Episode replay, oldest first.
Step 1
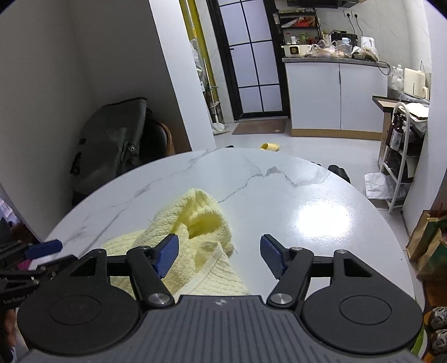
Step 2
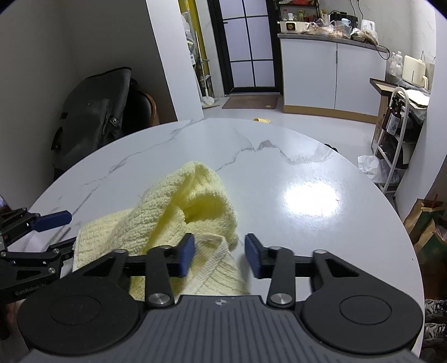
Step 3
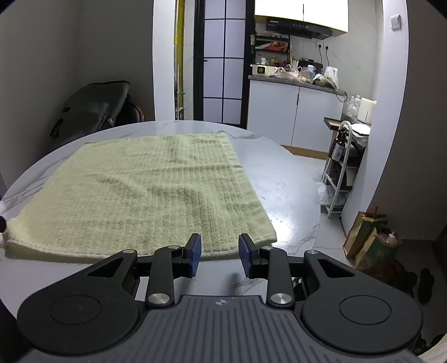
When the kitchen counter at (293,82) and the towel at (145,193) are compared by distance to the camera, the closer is the towel.
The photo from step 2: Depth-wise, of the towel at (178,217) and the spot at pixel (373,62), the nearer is the towel at (178,217).
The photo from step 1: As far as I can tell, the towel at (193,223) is 23 cm from the camera.
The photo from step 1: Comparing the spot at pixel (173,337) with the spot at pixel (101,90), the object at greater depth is the spot at pixel (101,90).
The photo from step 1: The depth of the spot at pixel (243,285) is 18 cm.
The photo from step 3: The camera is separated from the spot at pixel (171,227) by 21 cm.
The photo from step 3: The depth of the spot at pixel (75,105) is 72 cm.
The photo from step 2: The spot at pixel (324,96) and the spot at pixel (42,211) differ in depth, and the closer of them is the spot at pixel (42,211).
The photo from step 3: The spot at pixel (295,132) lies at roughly 201 cm from the camera.
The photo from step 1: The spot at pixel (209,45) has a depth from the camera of 197 cm.
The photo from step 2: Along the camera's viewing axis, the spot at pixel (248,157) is 27 cm out.
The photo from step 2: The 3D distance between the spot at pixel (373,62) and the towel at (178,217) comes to 199 cm.
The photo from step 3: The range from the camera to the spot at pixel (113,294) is 5 cm.
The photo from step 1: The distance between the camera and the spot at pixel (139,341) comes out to 4 cm.
